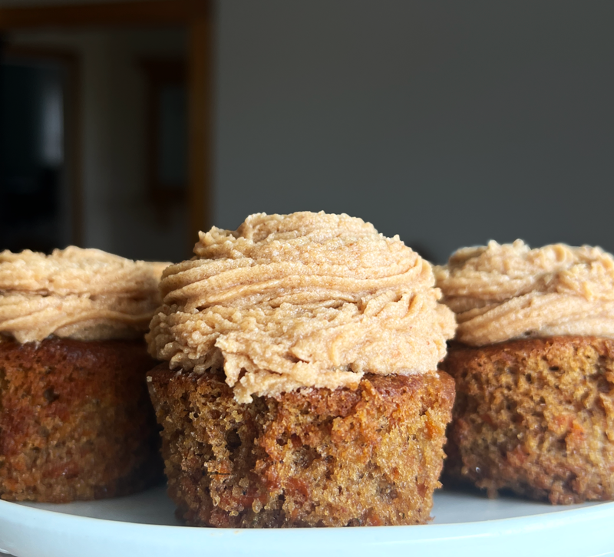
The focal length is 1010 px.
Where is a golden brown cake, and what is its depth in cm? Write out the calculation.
Location: (300, 376)
Opposite edges: (286, 217), (316, 525)
Size in pixels = √((316 - 286)² + (525 - 217)²) = 309 px
Actual size ≈ 6.9 cm
Distance from the camera = focal length · actual size / size in pixels = 1010 · 6.9 / 309 = 22.6 cm
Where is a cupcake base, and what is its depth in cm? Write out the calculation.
Location: (302, 451)
Opposite edges: (164, 451), (443, 453)
Size in pixels = √((443 - 164)² + (453 - 451)²) = 279 px
Actual size ≈ 6.2 cm
Distance from the camera = focal length · actual size / size in pixels = 1010 · 6.2 / 279 = 22.4 cm
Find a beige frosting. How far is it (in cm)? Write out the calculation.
Location: (300, 304)
Opposite edges: (160, 309), (445, 307)
Size in pixels = √((445 - 160)² + (309 - 307)²) = 285 px
Actual size ≈ 6.4 cm
Distance from the camera = focal length · actual size / size in pixels = 1010 · 6.4 / 285 = 22.7 cm
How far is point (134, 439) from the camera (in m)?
0.26
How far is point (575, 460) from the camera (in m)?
0.25
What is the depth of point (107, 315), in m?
0.26
